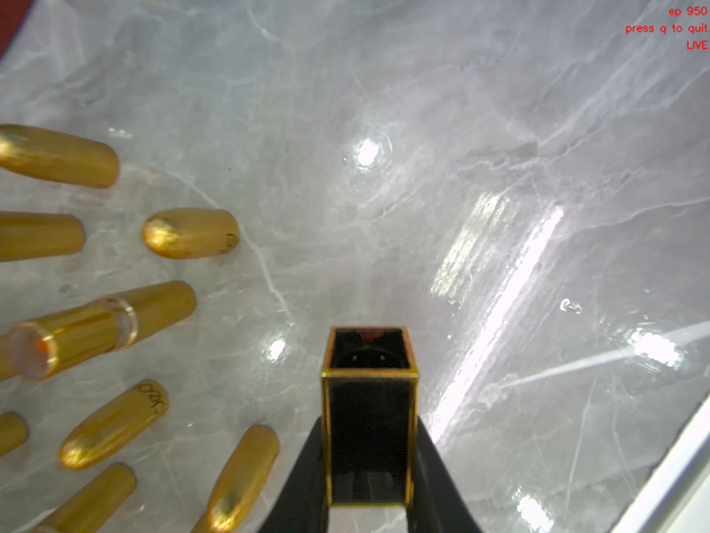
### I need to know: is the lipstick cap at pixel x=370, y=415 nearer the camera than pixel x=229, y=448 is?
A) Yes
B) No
A) Yes

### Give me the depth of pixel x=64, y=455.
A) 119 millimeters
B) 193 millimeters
A) 119 millimeters

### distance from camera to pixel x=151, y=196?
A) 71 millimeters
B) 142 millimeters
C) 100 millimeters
B) 142 millimeters

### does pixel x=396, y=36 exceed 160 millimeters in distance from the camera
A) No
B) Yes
A) No

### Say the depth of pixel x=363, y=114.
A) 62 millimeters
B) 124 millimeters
B) 124 millimeters

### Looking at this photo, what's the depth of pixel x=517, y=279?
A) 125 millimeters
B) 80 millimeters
A) 125 millimeters

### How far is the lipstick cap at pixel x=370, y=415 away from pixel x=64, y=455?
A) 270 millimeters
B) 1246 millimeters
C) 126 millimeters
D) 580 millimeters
C) 126 millimeters

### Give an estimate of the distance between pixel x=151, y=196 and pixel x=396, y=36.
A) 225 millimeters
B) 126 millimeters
B) 126 millimeters

